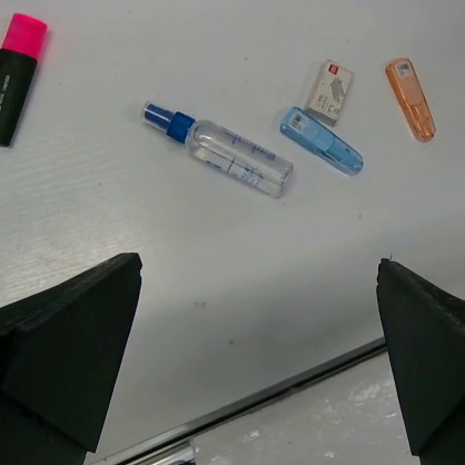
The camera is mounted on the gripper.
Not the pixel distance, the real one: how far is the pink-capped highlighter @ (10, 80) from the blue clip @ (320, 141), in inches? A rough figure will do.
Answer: 10
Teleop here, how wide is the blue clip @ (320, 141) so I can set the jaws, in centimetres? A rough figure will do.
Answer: 3
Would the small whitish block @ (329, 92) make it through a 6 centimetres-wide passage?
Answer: Yes
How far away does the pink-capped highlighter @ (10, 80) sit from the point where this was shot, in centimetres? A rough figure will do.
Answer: 33
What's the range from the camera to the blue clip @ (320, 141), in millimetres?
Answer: 390
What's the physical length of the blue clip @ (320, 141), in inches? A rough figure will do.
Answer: 3
